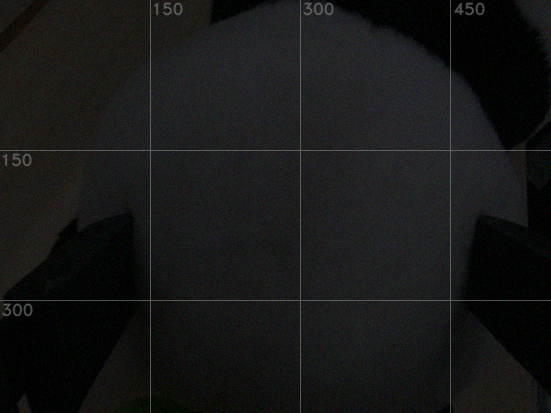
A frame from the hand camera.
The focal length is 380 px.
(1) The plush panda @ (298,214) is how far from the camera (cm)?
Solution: 7.0
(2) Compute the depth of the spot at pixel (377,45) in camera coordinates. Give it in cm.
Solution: 7.6
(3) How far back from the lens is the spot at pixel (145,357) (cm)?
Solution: 8.8
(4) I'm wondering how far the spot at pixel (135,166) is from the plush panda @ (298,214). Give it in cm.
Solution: 3.9
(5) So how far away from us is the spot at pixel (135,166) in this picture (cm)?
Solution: 8.2
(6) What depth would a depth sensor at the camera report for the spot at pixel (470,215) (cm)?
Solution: 7.9
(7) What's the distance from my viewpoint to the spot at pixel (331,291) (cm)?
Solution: 6.9
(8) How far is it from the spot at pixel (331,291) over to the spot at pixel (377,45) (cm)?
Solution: 5.0
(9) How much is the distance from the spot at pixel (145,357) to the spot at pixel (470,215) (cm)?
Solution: 8.0
